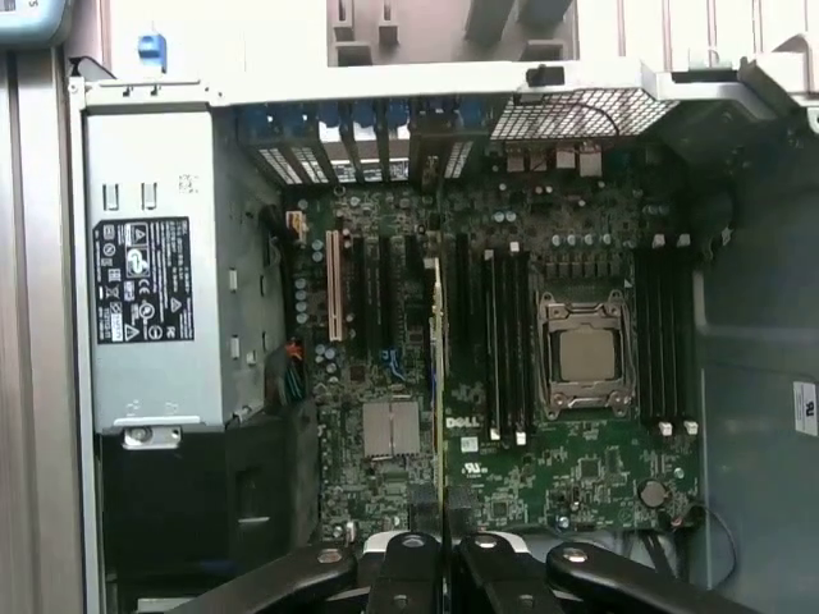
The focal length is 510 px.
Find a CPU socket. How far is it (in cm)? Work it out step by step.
Position in the image: (584, 335)
Opposite edges: (583, 302), (590, 408)
Apparent size = √((590 − 583)² + (408 − 302)²) = 106 px
Real size ≈ 8.5 cm
Depth = focal length × real size / apparent size = 510 × 8.5 / 106 = 40.9 cm
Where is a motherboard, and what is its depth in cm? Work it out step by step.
Position in the image: (488, 326)
Opposite edges: (298, 353), (683, 337)
Apparent size = √((683 − 298)² + (353 − 337)²) = 385 px
Real size ≈ 30.7 cm
Depth = focal length × real size / apparent size = 510 × 30.7 / 385 = 40.7 cm
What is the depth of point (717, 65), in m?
0.276
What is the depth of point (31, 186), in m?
0.418
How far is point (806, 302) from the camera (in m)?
0.297
